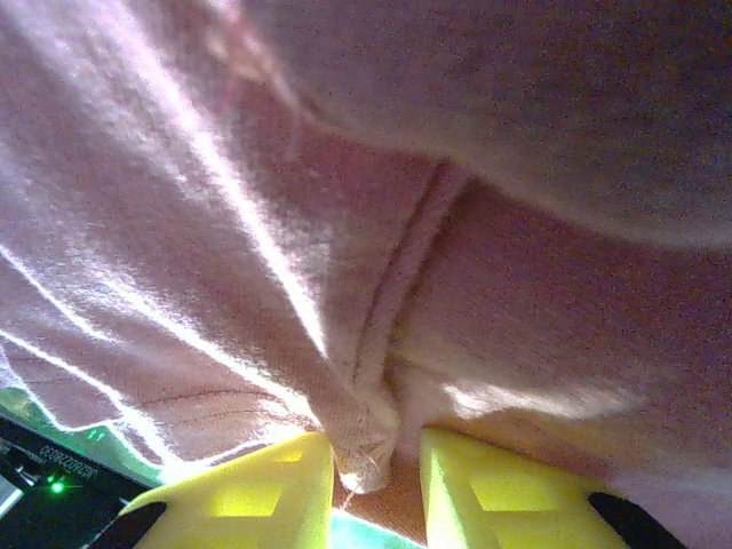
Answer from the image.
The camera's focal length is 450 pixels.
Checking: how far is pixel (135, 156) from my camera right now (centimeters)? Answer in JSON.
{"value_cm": 7.0}
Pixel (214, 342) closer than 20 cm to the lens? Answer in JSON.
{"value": true}
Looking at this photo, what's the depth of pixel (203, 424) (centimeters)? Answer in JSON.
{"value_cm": 11.0}
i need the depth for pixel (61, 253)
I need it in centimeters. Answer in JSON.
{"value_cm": 8.7}
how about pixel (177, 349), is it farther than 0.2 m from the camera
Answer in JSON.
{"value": false}
